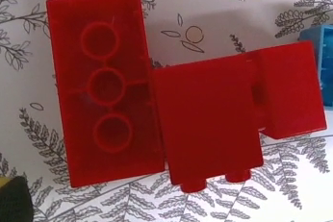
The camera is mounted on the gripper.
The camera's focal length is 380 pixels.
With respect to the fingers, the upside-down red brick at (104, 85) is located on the left.
